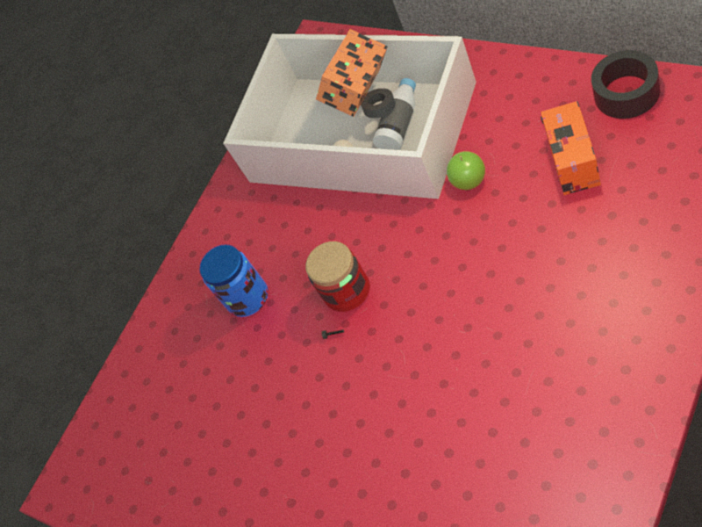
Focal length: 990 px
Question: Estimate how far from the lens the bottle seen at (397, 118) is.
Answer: 1.76 metres.

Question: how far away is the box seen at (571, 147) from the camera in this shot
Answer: The depth is 1.58 metres.

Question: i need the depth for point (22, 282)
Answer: It's roughly 2.87 metres from the lens.

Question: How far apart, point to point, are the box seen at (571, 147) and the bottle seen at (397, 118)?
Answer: About 0.33 metres.

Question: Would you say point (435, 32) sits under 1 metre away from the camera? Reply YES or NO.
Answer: NO

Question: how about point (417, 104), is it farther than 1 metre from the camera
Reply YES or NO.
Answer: YES

